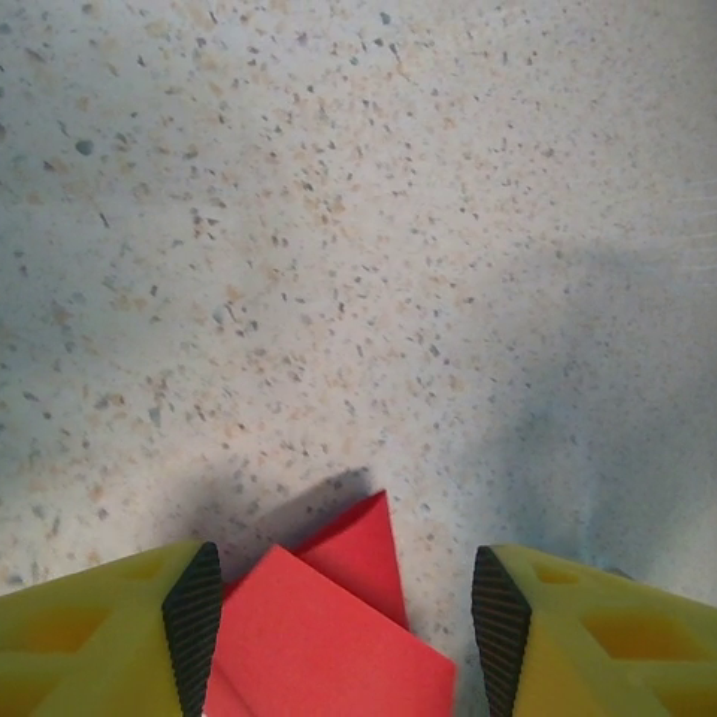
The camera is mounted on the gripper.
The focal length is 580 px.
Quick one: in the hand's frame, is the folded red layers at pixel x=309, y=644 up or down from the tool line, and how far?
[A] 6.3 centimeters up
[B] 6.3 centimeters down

B

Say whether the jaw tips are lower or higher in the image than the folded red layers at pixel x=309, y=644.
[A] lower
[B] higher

B

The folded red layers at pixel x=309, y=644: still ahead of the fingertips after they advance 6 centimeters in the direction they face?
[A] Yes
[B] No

B

